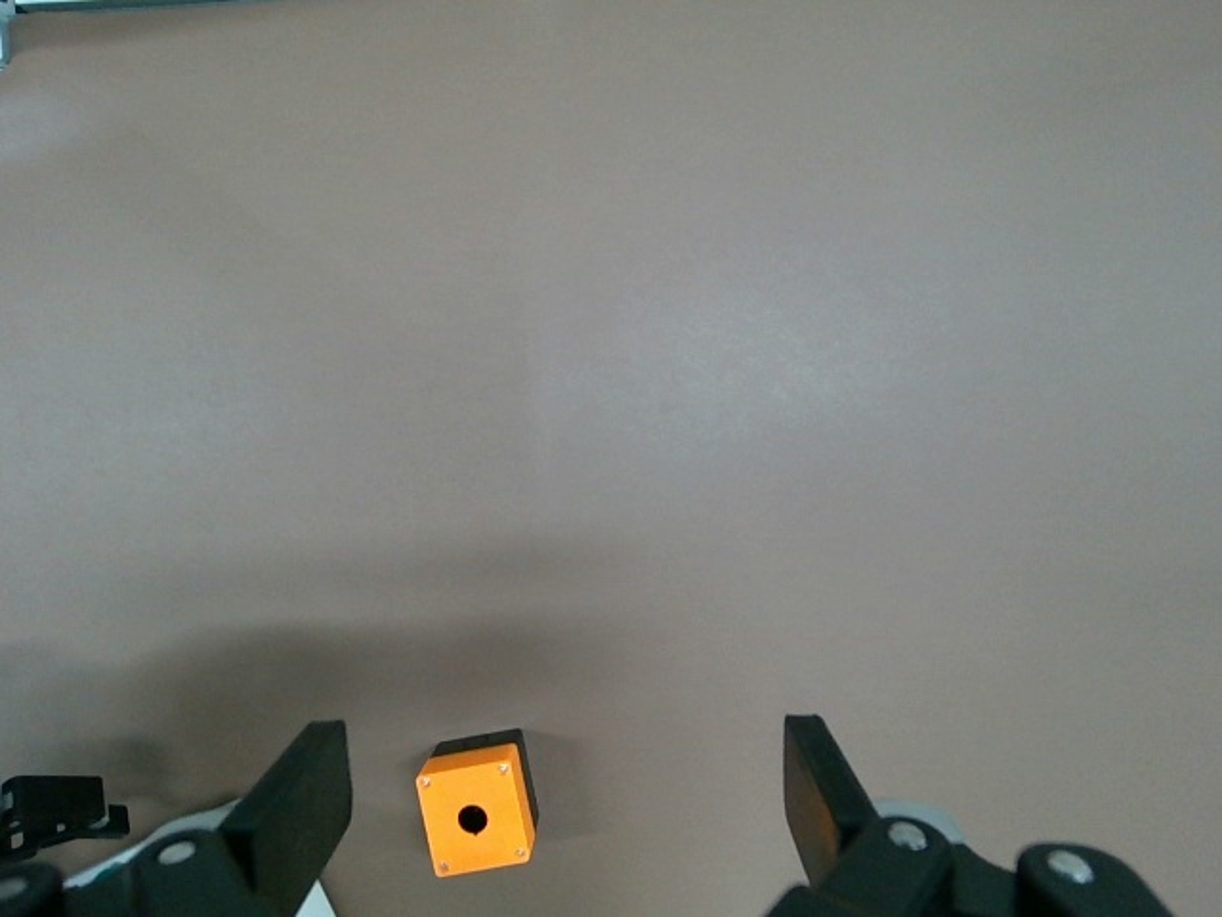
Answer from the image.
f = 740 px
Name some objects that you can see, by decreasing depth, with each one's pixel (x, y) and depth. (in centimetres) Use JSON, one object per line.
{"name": "black plastic part", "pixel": [478, 742], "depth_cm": 59.3}
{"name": "orange cube", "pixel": [478, 805], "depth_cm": 53.6}

